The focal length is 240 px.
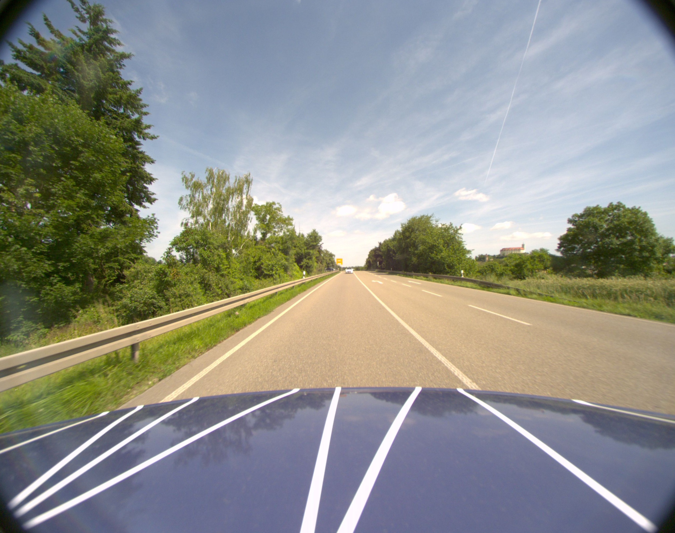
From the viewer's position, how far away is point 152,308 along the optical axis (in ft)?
32.5

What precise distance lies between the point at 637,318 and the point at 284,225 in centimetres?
3382

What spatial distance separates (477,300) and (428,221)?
3775 cm

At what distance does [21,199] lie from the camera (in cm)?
851

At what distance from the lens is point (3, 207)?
8770 mm

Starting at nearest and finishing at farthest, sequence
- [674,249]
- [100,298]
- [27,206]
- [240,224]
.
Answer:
[27,206] → [100,298] → [240,224] → [674,249]

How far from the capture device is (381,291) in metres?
15.0

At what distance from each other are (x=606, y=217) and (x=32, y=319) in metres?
48.1

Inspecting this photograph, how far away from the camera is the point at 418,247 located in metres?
39.0

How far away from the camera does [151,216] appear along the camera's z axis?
1217 centimetres

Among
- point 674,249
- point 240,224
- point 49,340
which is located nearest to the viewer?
point 49,340

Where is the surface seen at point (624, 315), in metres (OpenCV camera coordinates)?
(8.98, 1.44, 7.45)

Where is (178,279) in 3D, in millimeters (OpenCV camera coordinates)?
(-7637, 498, 11289)

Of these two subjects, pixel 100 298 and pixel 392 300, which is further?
pixel 100 298

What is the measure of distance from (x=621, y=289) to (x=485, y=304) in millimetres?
5178

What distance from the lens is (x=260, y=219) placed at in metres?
33.9

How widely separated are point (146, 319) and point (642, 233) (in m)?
44.6

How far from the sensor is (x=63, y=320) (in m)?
10.7

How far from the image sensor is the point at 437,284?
22003 mm

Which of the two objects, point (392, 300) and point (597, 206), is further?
point (597, 206)

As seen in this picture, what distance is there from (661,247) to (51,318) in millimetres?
50770

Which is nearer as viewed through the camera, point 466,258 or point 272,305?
point 272,305

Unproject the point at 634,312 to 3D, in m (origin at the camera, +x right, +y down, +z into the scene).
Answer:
(9.23, 1.36, 7.40)
